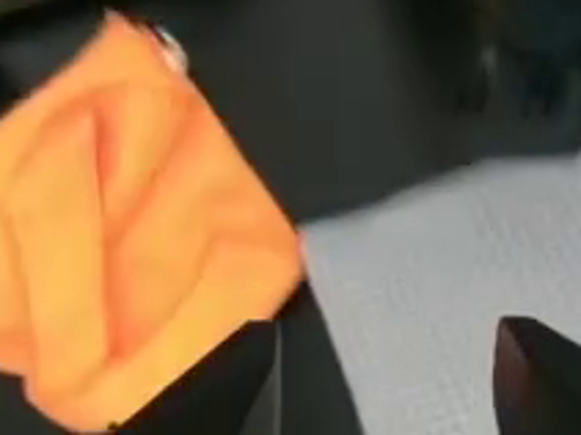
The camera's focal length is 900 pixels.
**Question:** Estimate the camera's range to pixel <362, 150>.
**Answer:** 51.5 cm

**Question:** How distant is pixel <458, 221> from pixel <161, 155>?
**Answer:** 18.2 cm

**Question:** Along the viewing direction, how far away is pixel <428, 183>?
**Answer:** 49.2 cm

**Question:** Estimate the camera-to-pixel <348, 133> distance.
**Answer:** 52.2 cm

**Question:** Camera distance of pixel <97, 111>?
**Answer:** 54.4 cm

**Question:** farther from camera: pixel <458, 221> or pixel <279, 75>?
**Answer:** pixel <279, 75>

